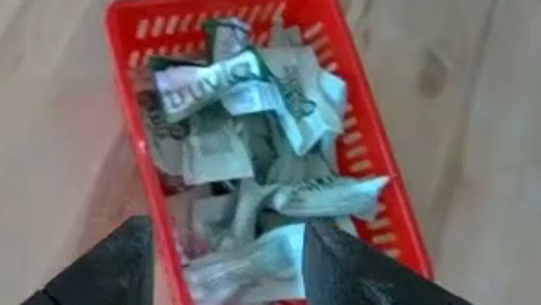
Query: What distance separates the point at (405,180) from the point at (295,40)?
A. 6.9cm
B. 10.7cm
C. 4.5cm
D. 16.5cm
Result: B. 10.7cm
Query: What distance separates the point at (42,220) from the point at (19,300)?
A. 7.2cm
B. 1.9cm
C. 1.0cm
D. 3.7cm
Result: D. 3.7cm
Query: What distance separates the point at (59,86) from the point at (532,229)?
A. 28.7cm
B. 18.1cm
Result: A. 28.7cm
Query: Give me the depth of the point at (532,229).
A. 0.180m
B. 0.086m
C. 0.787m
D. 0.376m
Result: D. 0.376m
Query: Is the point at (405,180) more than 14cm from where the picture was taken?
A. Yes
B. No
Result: A. Yes
